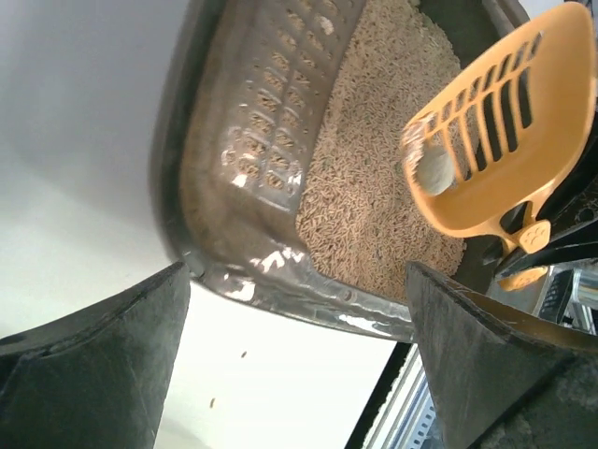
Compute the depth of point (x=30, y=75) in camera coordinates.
16.1 cm
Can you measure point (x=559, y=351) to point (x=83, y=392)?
9.2 cm
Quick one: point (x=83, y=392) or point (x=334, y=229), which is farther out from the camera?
Point (x=334, y=229)
